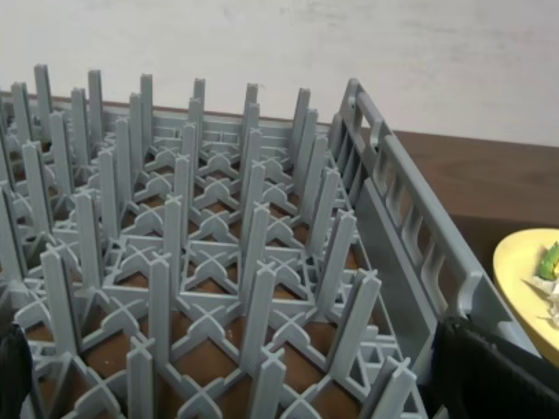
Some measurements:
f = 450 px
### how far do I still have to push forward to be even with the grey plastic grid rack seen at column 225, row 263
(A) 8 in (B) 5 in
(A)

### Distance, please: fingertips to the yellow plate seen at column 523, row 245.
(A) 29 in (B) 15 in (C) 56 in
(B)

